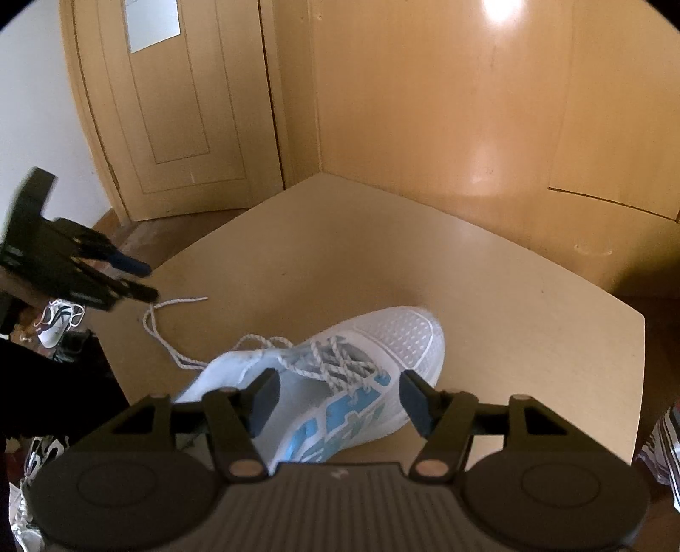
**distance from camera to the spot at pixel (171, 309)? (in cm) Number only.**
35.9

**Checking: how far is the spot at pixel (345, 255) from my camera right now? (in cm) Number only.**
41.5

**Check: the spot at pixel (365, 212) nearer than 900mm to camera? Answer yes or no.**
yes

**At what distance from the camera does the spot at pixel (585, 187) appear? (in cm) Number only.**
40.6

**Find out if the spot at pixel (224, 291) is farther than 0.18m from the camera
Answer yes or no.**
yes

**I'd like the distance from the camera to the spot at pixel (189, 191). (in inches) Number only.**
42.8

